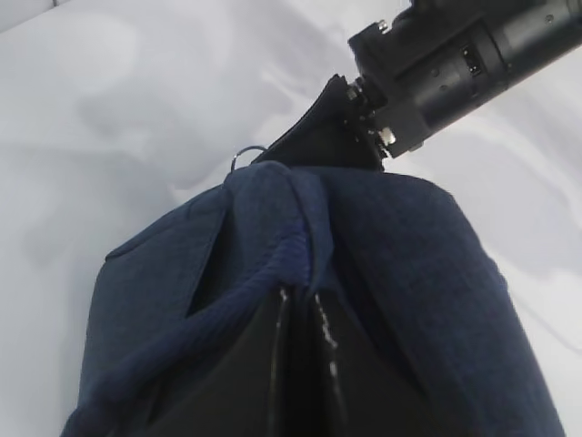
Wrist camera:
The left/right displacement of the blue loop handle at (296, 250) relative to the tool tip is 0.001m to the left.
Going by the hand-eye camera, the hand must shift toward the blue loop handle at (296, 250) up.
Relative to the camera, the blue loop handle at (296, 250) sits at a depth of 0.106m.
